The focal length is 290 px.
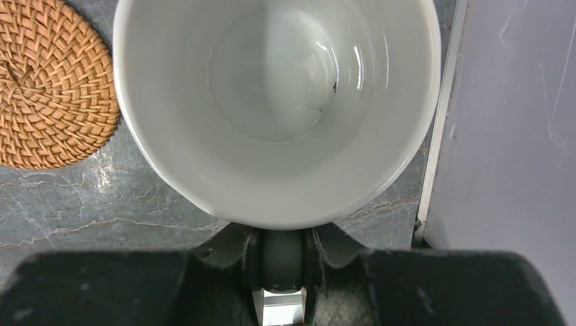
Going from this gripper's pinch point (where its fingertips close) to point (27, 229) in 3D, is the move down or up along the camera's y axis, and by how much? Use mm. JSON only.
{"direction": "down", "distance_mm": 26}

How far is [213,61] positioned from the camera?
11.8 centimetres

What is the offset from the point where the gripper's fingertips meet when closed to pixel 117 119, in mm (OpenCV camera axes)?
(-99, -43, 24)

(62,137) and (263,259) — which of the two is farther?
(62,137)

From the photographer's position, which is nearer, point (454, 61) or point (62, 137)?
point (62, 137)

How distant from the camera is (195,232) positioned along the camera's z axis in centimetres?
20.5

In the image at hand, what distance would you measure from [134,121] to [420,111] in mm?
81

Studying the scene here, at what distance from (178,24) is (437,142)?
0.665 ft

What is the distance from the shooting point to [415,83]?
8.9cm

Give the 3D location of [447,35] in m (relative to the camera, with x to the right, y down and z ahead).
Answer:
(0.105, -0.084, 0.190)

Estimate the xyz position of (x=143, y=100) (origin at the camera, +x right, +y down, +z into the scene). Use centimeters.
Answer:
(-4.0, -1.8, 8.2)

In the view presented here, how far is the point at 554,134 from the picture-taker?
0.529 feet

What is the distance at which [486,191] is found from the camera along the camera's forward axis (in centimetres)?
20.7

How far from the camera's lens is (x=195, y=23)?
0.100 meters

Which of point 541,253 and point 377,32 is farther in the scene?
point 541,253

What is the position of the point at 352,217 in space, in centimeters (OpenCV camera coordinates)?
(5.0, 4.0, 22.1)

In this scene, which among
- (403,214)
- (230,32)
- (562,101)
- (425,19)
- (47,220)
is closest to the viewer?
(425,19)

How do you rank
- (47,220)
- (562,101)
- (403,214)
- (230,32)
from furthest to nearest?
(403,214), (47,220), (562,101), (230,32)

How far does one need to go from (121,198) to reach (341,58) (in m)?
0.161

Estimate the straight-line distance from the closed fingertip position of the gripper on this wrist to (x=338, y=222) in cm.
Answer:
8.6

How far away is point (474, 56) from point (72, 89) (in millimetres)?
254

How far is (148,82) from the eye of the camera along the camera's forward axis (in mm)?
84

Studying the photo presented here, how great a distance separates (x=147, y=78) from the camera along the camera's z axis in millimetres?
84

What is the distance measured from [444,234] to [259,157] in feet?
0.683

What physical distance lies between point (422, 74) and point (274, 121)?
0.066 meters

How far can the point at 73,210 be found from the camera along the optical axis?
0.617 ft

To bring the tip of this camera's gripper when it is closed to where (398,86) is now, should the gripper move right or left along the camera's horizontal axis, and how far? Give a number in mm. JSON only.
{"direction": "right", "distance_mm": 38}
